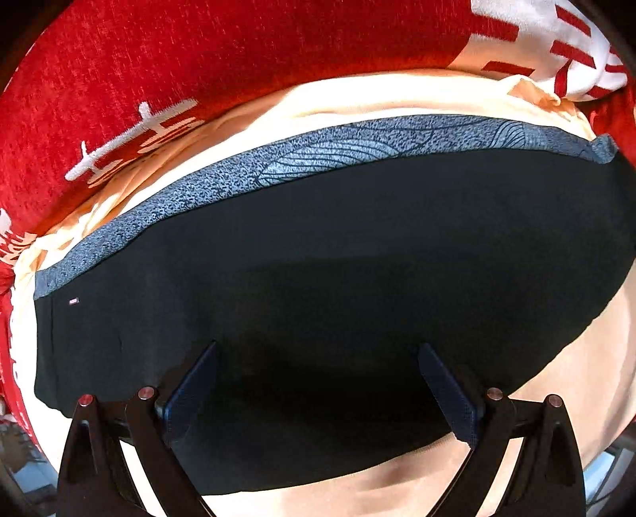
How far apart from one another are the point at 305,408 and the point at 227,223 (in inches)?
4.45

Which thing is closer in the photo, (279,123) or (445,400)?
(445,400)

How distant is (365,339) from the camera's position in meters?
0.111

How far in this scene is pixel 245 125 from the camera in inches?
5.94

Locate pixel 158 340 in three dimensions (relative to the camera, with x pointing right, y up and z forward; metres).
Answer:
(-0.100, -0.045, 0.130)

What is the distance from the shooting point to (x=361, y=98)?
135 millimetres

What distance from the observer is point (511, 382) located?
8.8 centimetres

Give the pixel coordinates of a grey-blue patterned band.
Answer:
(278, 163)

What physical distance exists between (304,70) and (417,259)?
14.1cm

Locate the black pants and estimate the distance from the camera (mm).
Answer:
(318, 254), 124 mm

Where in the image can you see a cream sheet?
(378, 95)

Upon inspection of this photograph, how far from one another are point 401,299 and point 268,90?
159mm

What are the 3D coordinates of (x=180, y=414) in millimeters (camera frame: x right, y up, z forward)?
(-48, -52, 68)

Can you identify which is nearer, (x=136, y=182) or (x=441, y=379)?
(x=441, y=379)

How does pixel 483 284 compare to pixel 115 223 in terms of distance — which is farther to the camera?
pixel 115 223

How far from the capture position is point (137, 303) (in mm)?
142

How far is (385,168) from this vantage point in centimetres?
13.0

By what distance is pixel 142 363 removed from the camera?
129mm

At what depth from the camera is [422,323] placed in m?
0.107

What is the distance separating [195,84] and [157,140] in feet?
0.193
